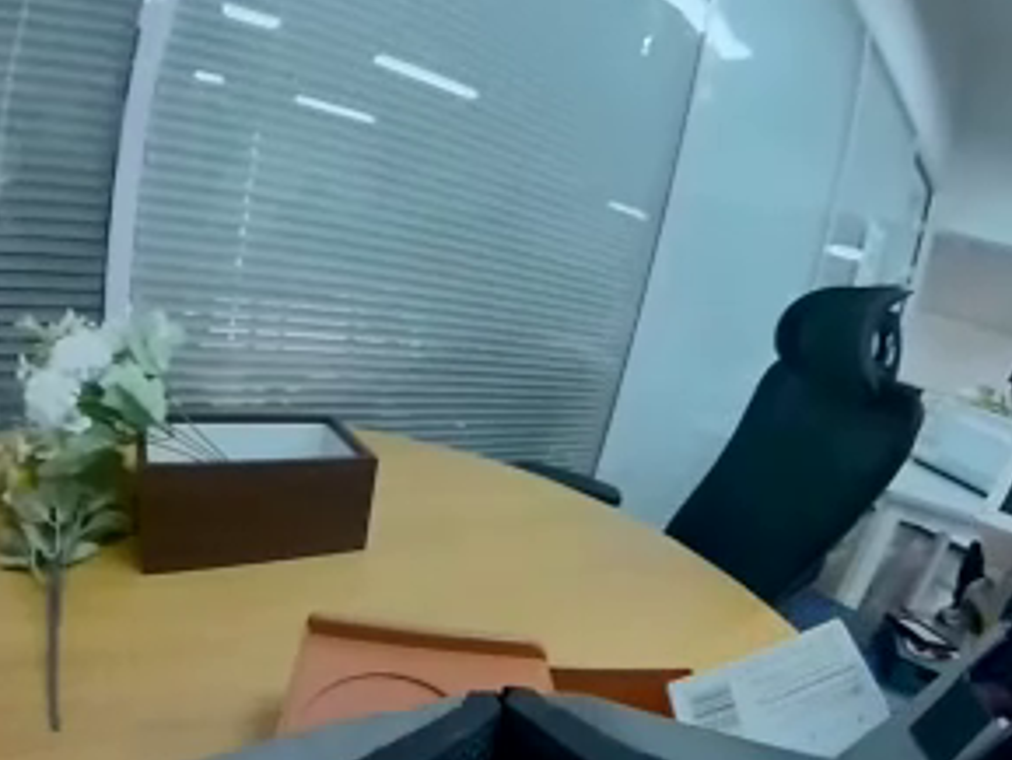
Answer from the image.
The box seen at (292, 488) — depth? 426mm
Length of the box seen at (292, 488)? 197mm
